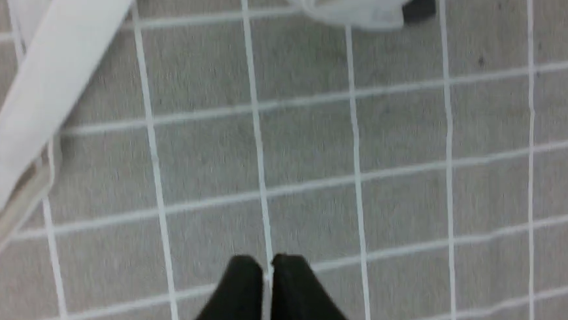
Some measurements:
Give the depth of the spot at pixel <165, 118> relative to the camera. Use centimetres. That's 26 centimetres.
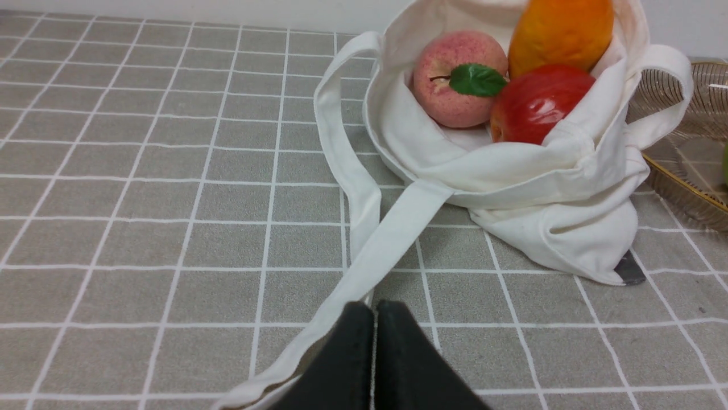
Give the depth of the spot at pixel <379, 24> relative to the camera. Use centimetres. That's 54 centimetres.
